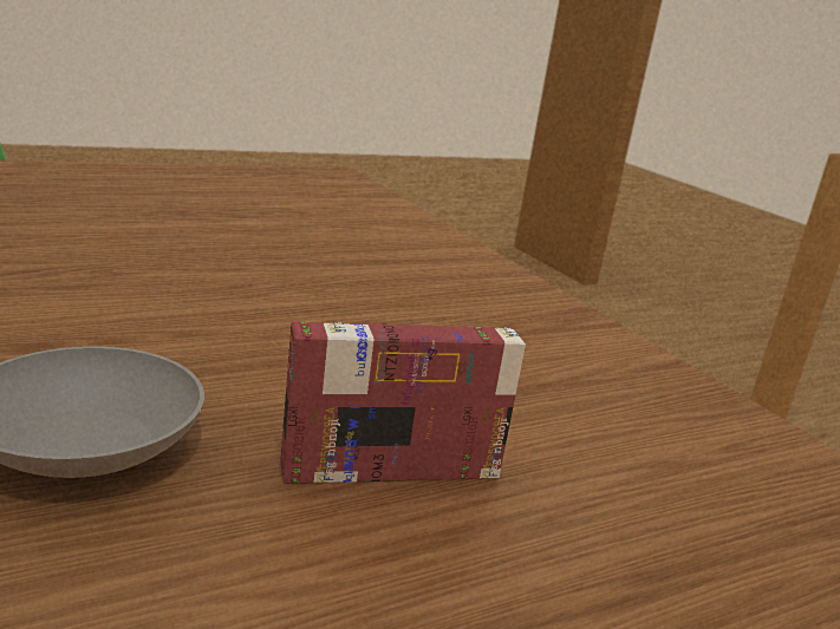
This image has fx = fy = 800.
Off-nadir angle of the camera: 68 degrees
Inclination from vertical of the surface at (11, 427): 56 degrees
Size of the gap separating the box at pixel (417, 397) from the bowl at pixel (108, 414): 3.1 cm
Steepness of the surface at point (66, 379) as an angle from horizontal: 44 degrees
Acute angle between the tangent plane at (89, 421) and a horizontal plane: 0 degrees
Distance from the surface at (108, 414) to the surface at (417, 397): 12.8 cm
